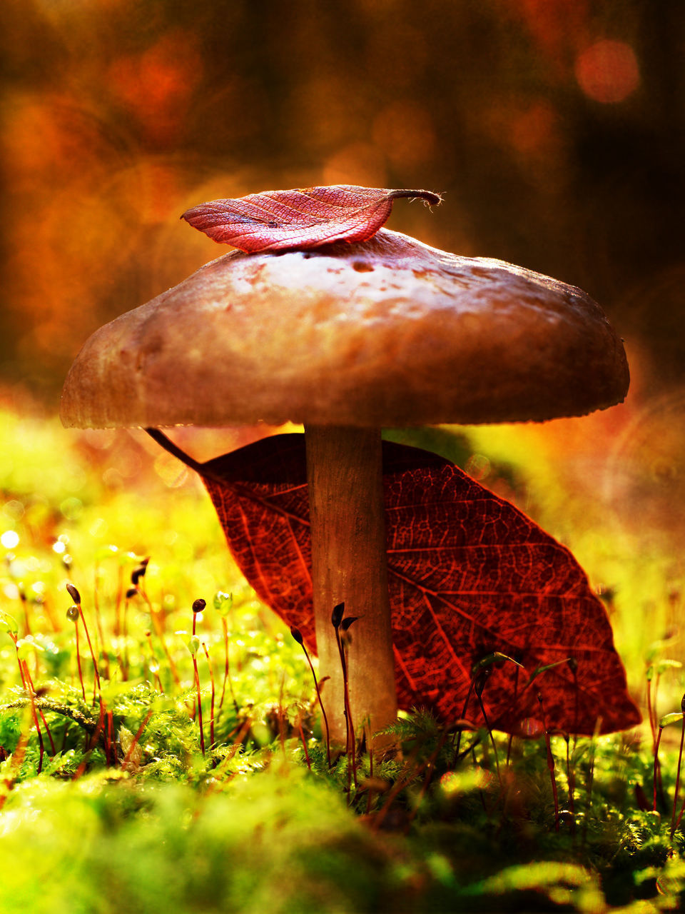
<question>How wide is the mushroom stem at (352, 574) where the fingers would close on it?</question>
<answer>Approx. 0.4 inches.</answer>
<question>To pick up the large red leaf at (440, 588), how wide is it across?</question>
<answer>Approx. 1.5 inches.</answer>
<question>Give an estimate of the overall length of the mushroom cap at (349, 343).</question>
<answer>Approx. 2.5 inches.</answer>
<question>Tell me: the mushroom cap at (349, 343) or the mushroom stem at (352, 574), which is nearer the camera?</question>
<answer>The mushroom cap.</answer>
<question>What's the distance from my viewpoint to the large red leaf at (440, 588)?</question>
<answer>Approx. 5.5 inches.</answer>
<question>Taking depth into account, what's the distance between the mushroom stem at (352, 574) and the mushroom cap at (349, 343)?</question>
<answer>Approx. 1.6 inches.</answer>
